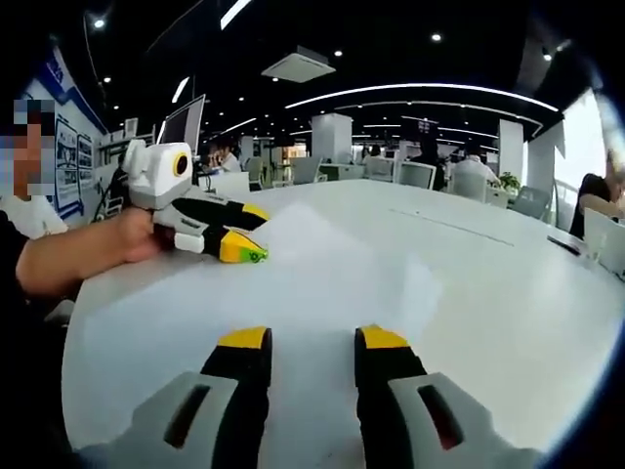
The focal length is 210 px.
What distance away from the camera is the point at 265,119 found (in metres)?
5.210

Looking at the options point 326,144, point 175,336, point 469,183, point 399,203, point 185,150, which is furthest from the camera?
point 326,144

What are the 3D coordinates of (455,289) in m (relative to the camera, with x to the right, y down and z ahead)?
(0.139, 0.051, 0.160)

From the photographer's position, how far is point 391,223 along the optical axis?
0.350m

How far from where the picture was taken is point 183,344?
0.342 feet

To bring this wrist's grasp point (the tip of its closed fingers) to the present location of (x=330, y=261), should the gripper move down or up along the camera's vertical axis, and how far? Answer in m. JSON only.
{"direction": "up", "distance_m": 0.029}

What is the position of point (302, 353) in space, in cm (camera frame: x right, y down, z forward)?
(-0.6, 7.0, 11.0)

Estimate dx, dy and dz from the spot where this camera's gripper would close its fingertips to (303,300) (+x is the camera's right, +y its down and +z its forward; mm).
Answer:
(-19, -5, 32)

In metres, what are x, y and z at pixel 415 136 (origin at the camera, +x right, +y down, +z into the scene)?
(1.461, -1.439, 2.414)

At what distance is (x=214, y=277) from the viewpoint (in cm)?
18.6

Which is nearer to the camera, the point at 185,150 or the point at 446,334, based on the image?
the point at 446,334

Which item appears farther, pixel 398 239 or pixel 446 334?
pixel 398 239

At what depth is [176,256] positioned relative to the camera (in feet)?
0.732

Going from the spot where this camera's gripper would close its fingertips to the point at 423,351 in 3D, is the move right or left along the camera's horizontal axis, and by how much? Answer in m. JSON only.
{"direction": "right", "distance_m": 0.059}

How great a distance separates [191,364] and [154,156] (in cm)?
19.2

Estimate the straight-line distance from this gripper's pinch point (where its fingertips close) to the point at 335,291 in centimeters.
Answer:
4.4

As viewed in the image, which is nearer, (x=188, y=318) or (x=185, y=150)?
(x=188, y=318)

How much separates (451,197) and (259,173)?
8.012 ft

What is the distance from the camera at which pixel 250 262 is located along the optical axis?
21.5 cm

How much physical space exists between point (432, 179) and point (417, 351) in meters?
2.097

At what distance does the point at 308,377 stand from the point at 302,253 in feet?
0.517

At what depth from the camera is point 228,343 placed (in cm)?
8.1

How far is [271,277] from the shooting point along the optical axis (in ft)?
0.629

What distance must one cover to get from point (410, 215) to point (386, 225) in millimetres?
113

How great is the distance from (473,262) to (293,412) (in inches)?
10.25

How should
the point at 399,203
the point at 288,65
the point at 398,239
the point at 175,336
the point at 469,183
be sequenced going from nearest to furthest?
the point at 175,336 < the point at 398,239 < the point at 399,203 < the point at 469,183 < the point at 288,65

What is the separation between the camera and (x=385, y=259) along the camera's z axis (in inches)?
8.74
